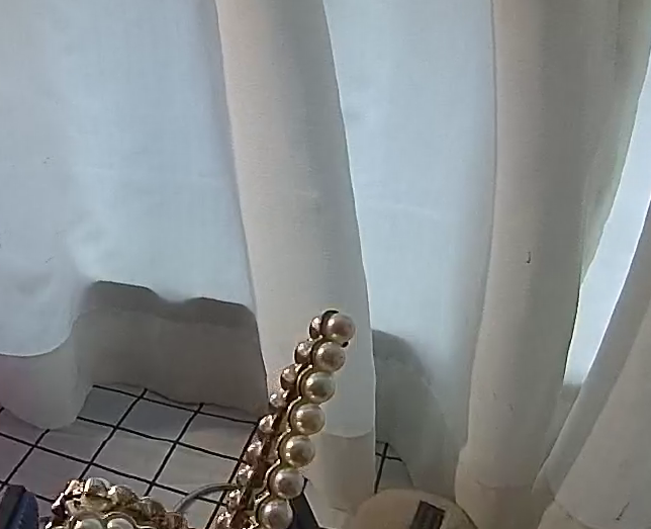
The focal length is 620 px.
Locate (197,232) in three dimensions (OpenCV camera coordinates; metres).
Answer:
(-0.080, -0.021, 0.388)

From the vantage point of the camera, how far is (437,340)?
14.63 inches

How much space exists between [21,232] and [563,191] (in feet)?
0.966

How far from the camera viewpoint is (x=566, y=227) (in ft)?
0.793

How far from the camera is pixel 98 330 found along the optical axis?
16.91 inches

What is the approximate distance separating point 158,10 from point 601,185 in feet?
0.822

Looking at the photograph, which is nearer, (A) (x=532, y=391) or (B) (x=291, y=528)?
(B) (x=291, y=528)

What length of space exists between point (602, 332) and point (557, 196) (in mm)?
106

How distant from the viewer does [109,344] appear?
1.443ft

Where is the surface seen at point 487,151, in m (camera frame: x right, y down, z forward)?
(0.082, -0.056, 0.299)

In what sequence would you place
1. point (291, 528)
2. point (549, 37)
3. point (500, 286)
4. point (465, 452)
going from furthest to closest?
point (465, 452) > point (500, 286) > point (549, 37) > point (291, 528)

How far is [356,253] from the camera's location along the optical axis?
0.922ft

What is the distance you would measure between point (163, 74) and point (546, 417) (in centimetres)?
28.0

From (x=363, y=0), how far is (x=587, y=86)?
0.440 feet

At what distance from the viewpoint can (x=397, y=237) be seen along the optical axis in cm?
36.0

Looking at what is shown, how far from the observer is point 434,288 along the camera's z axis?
1.184 ft

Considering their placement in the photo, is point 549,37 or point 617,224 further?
point 617,224

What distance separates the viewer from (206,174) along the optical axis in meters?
0.370

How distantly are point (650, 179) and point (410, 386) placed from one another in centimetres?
20.4

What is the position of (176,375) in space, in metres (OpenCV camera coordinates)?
(-0.108, 0.081, 0.438)

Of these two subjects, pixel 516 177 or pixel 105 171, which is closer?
pixel 516 177

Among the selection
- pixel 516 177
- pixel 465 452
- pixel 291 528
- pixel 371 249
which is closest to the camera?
pixel 291 528

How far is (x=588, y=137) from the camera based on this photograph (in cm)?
23.1
